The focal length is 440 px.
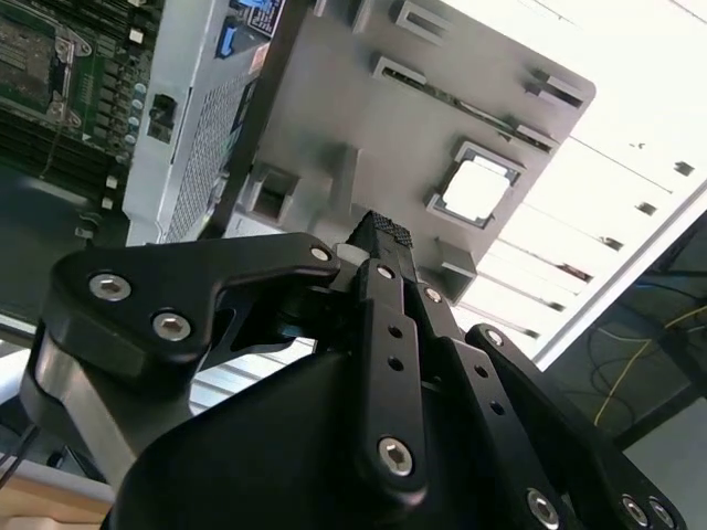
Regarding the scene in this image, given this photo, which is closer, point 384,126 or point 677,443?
point 384,126

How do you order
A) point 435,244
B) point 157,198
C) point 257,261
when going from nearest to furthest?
point 257,261 → point 157,198 → point 435,244

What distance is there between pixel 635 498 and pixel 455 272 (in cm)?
31.1

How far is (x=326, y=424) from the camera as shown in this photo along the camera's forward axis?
0.074 metres

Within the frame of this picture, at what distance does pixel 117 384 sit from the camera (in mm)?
70

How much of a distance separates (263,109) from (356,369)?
290 mm

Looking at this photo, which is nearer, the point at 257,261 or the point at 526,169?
the point at 257,261

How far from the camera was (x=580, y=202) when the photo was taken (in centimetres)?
37.4

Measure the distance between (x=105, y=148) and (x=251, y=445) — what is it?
355 millimetres

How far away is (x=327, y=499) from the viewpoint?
6.2 centimetres

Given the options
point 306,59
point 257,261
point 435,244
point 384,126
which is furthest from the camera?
point 435,244

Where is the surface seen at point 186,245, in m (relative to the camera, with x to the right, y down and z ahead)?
(-0.035, -0.003, 0.093)

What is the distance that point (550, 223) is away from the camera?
0.385 m

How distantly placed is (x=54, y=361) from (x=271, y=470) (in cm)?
4.3

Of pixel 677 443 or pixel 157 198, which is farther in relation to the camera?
pixel 677 443

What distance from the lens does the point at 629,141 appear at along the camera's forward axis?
1.134ft

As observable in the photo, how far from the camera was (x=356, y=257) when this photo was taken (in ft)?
0.448

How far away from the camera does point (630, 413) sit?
65.84 inches

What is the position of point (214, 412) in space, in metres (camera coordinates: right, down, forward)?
(-0.021, 0.023, 0.067)

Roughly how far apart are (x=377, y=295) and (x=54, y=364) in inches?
2.66

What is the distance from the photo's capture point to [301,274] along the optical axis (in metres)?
0.106

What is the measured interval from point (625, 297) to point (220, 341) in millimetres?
1526

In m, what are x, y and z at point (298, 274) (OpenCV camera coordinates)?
(-0.013, 0.003, 0.105)
